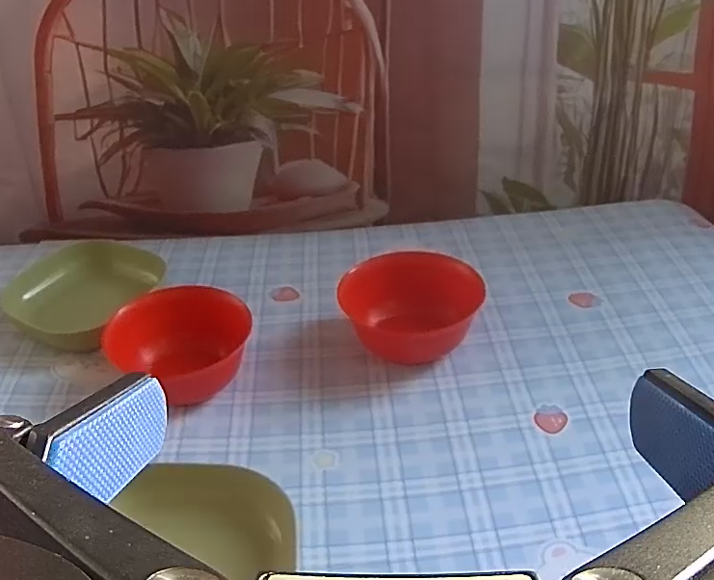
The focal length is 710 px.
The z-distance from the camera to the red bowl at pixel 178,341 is 57.5 centimetres.
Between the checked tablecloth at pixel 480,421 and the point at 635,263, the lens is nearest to the checked tablecloth at pixel 480,421.
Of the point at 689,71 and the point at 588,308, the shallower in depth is the point at 588,308.
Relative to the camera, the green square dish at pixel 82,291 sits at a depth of 65.9 centimetres.
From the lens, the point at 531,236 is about 71.8 centimetres away.
